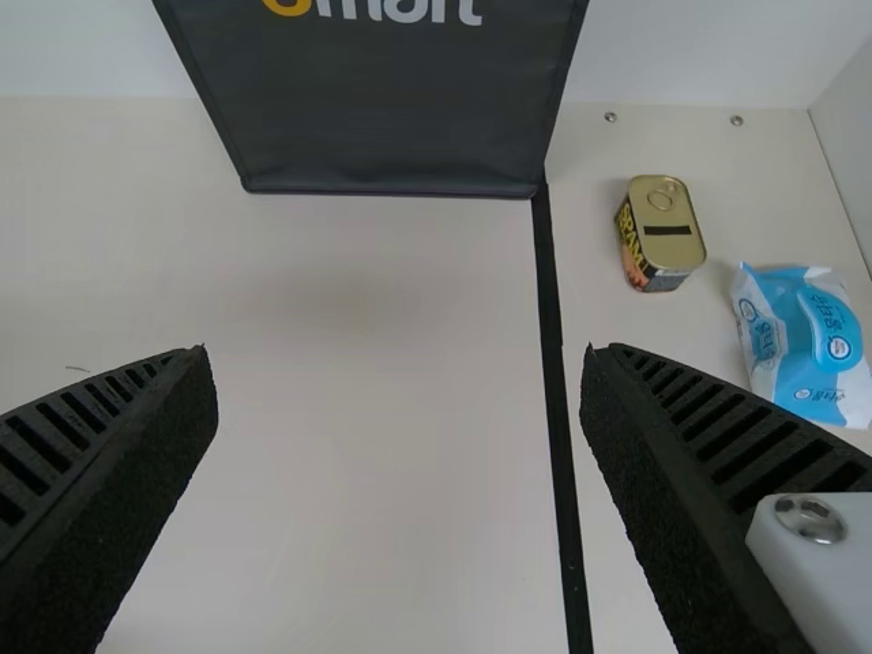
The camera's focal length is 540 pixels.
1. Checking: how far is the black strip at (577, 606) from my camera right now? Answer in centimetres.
38.6 centimetres
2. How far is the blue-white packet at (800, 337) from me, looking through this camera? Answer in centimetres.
41.4 centimetres
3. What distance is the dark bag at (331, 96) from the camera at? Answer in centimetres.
43.8 centimetres
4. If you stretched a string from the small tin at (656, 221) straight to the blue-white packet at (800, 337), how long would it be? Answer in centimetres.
14.8 centimetres
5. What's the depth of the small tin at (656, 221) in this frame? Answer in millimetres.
474 millimetres
